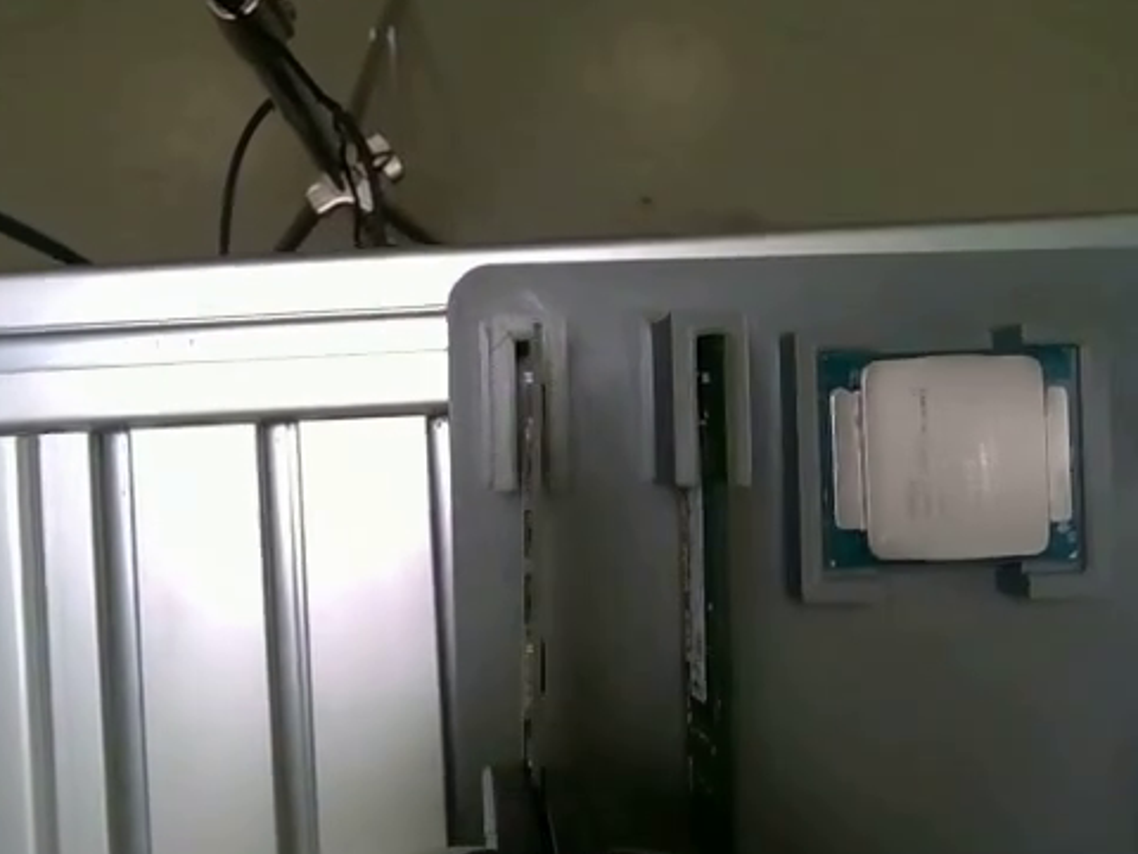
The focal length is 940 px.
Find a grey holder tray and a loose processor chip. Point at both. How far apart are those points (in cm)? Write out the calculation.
Grey holder tray: at (887, 722), depth ≈ 20.5 cm
Loose processor chip: at (954, 456), depth ≈ 19.2 cm
Gap across the image ≈ 5.9 cm
Depth gap = 20.5 - 19.2 = 1.3 cm
Straight-line distance = √(gap across the image² + depth gap²) = √(5.9² + 1.3²) = 6.0 cm
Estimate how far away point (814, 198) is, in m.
1.071
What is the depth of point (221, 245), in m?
1.074
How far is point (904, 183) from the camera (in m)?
1.068
